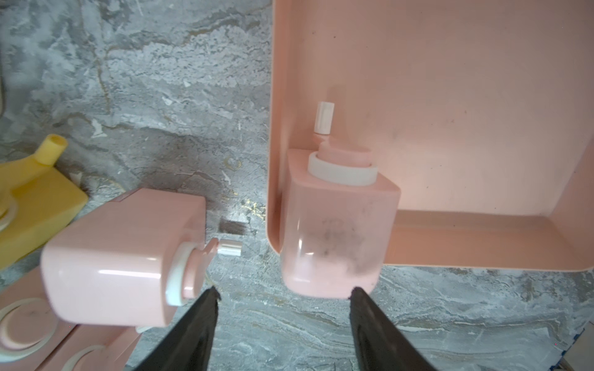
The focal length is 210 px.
### Give the lateral move that would center the gripper on the pink tray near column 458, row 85.
12.9 centimeters to the right

### Shift needed to aim at the pink pump bottle near column 341, row 200, excluding any forward motion?
2.5 centimeters to the right, 3.9 centimeters up

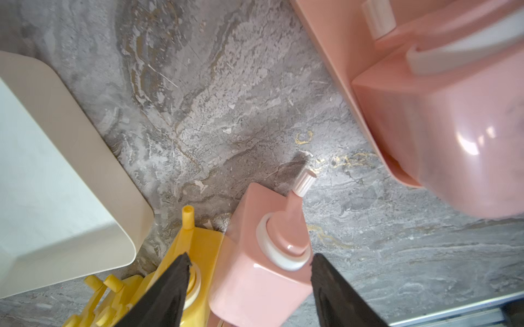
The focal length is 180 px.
### Give the lateral move that would center the gripper on the pink pump bottle near column 261, row 284.
0.5 centimeters to the right

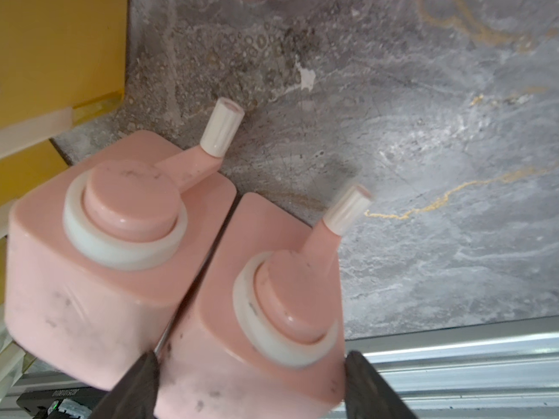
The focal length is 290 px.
### Give the lateral move that would center the gripper on the pink pump bottle near column 113, row 232.
3.8 centimeters to the left

